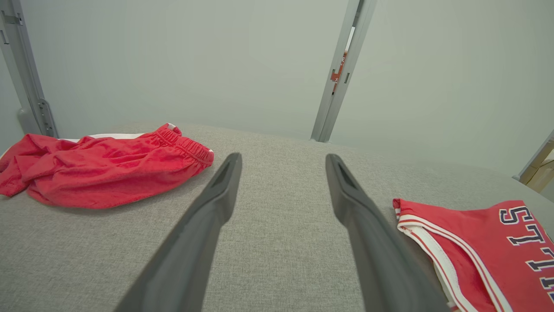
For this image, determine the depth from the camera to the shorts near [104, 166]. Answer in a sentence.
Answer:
The depth of the shorts near [104, 166] is 227 mm.
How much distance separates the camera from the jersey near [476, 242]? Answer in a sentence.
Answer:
From where the picture was taken, the jersey near [476, 242] is about 242 mm away.
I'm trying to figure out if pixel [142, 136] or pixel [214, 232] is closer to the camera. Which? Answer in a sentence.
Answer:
In this photo, of pixel [142, 136] and pixel [214, 232], the one closer to the camera is pixel [214, 232].
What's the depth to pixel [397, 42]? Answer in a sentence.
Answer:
Pixel [397, 42] is at a depth of 660 mm.
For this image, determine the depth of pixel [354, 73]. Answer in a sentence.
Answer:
From where the picture was taken, pixel [354, 73] is about 704 mm away.
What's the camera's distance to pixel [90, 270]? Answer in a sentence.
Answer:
Measured from the camera, pixel [90, 270] is 177 mm away.
